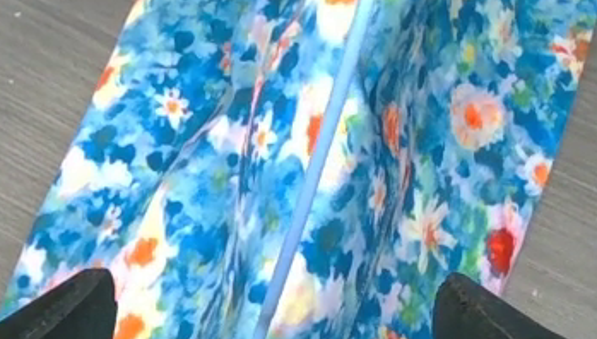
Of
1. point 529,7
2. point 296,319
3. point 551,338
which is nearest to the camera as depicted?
point 551,338

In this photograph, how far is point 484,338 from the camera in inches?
4.35

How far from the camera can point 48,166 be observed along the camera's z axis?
0.400 m

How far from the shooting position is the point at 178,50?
40.6cm

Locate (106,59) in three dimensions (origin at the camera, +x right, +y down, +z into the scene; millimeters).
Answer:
(-111, -63, 427)

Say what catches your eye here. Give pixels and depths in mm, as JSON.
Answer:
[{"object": "skirt", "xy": [423, 225], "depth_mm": 354}]

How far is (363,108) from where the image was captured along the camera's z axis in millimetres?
252

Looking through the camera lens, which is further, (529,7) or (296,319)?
(529,7)

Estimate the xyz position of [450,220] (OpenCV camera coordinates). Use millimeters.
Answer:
(74, 25, 364)

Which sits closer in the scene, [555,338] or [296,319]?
[555,338]

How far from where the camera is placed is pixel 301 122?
245mm

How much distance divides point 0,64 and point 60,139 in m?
0.063

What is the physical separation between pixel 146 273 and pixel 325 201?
0.141 m

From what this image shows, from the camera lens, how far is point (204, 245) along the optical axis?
34.0 centimetres

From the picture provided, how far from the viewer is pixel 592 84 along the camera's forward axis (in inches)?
16.55

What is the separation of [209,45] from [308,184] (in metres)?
0.192

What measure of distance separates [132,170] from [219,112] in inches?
2.23

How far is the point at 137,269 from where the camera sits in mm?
349
